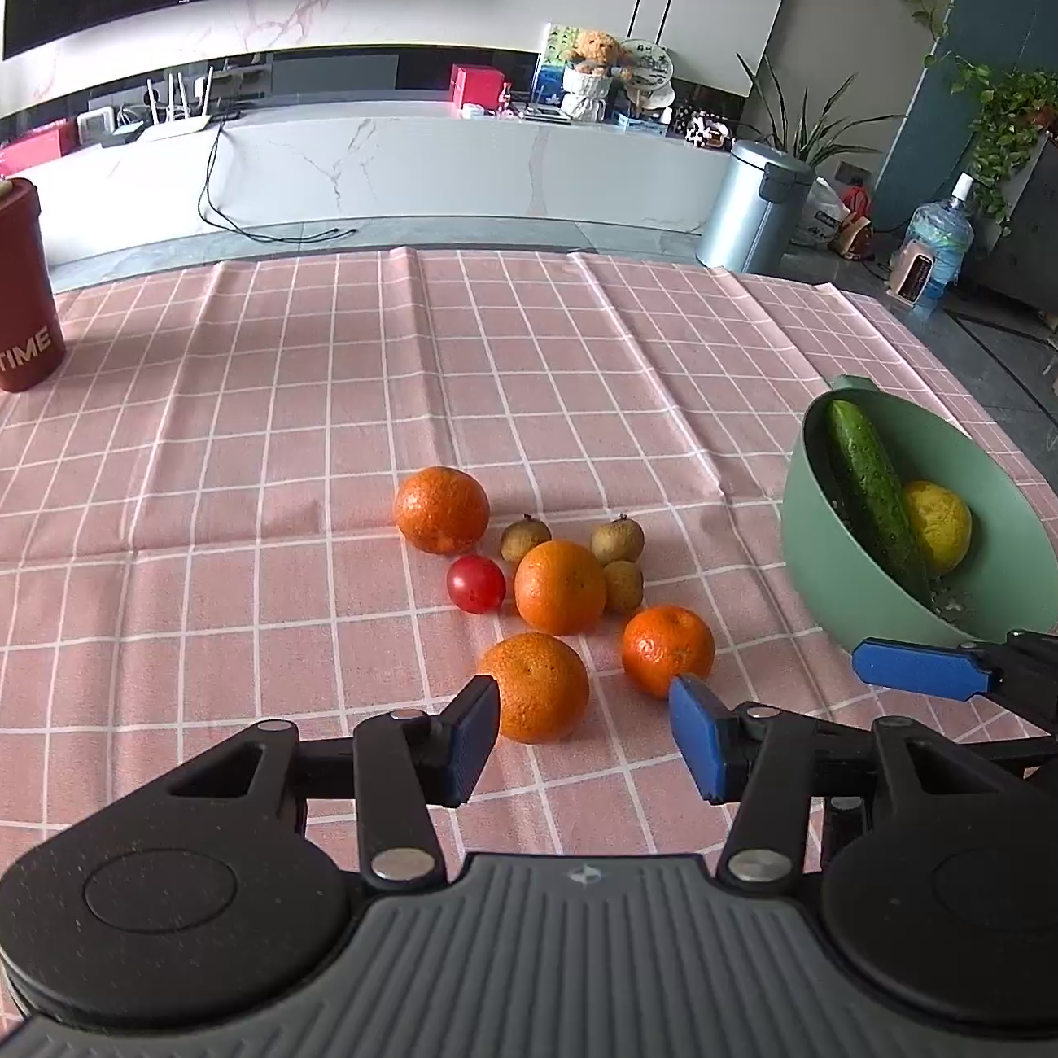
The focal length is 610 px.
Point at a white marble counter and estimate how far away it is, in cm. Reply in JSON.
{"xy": [459, 163], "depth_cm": 140.6}
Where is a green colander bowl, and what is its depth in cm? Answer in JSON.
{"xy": [1012, 599], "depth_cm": 32.3}
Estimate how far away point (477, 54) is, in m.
1.37
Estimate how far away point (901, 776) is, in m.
0.07
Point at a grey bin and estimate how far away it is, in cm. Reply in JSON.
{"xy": [756, 208], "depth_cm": 143.3}
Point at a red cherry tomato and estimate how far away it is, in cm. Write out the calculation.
Location: (475, 583)
Edge pixels: (446, 584), (507, 584)
Size in the image = 507 − 446 = 61 px
Physical size ≈ 2.9 cm
Distance from the camera = focal length × physical size / size in the image = 610 × 2.9 / 61 = 29.0 cm
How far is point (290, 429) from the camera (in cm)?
34.0
